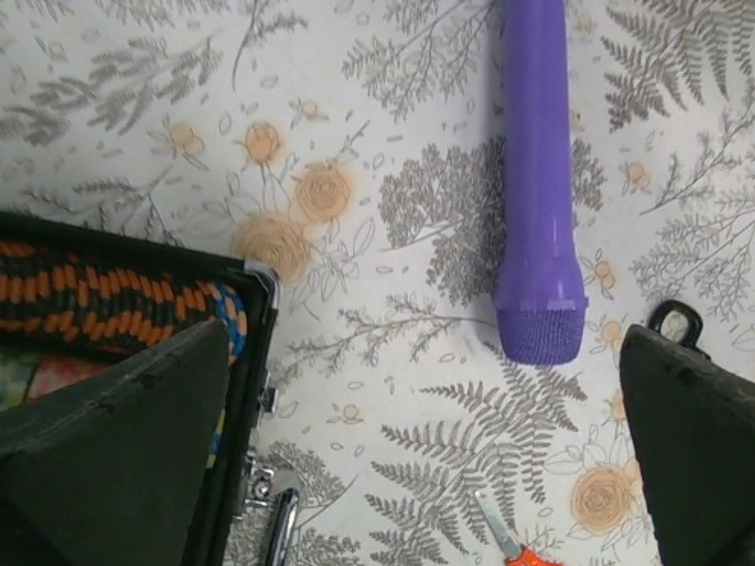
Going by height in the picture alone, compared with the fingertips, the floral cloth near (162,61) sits higher.
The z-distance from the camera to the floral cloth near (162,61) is 32 centimetres.
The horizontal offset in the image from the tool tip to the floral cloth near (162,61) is 13 centimetres left.
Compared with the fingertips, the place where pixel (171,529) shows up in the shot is lower.
